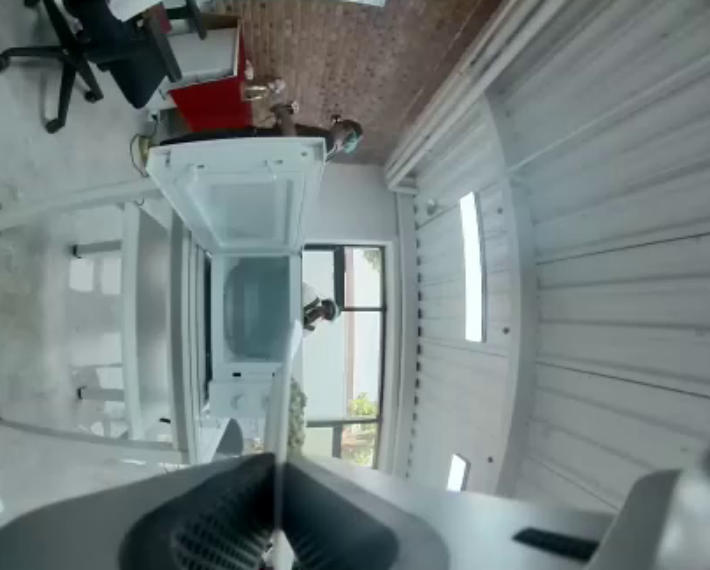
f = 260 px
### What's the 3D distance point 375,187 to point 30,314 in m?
3.67 meters

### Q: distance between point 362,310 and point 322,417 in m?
1.51 meters

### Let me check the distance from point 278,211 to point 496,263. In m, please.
2.22 meters

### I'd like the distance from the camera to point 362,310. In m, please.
3.50 meters

